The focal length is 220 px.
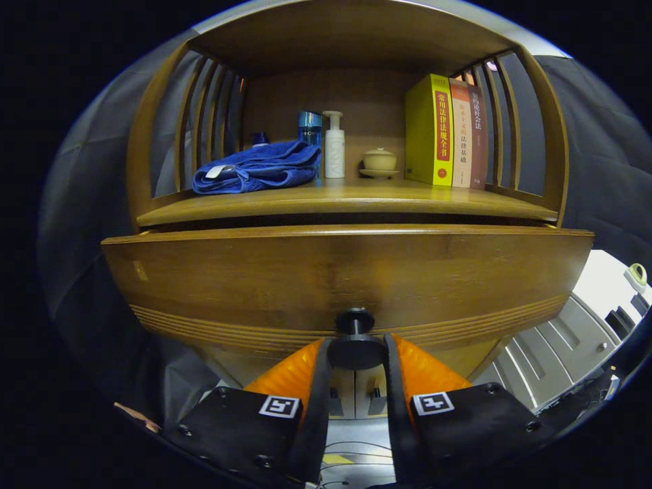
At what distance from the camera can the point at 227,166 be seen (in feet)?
0.921

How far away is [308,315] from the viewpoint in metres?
0.158

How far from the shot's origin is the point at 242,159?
305 millimetres

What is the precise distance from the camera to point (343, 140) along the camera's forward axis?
1.532ft

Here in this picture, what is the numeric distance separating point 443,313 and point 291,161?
292mm

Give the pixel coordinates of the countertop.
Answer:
(352,197)

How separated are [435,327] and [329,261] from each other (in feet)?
0.365

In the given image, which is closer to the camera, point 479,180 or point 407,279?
point 407,279

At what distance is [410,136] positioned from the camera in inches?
17.27

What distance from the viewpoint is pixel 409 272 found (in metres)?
0.139

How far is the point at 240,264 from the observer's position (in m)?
0.146

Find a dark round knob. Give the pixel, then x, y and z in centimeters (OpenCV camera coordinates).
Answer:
[355, 342], at (1.6, 6.6, 11.6)

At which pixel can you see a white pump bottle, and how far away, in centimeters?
(334,146), 46.3 centimeters

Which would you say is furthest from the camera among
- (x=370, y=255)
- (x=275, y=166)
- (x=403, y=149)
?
(x=403, y=149)

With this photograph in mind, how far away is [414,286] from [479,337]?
106 mm

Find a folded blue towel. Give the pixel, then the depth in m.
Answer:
(260,175), 0.279 m

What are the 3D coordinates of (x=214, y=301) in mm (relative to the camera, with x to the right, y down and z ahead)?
(-97, 54, 162)

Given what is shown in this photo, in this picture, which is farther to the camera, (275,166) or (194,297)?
(275,166)

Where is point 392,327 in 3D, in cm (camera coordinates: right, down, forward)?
(5.1, 7.6, 15.6)

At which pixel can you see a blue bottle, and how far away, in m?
[308,128], 0.433 m

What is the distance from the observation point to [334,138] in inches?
17.96

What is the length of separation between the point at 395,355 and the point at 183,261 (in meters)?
0.172

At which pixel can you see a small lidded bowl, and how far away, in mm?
(379, 162), 442 mm
